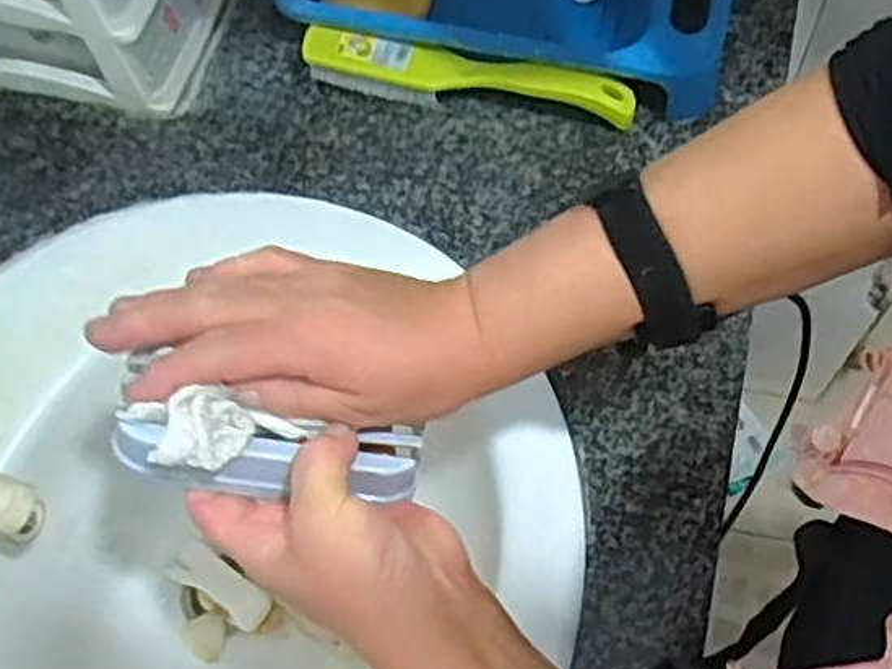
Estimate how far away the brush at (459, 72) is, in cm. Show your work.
Edges: (301, 54), (635, 109)
Physical size parallel to the image plane ≈ 24.0 cm
Size in pixels = √((635 − 301)² + (109 − 54)²) = 338 px
Focal length ≈ 940 px
Depth = focal length × physical size ÷ size in pixels = 940 × 24.0 ÷ 338 = 66.7 cm
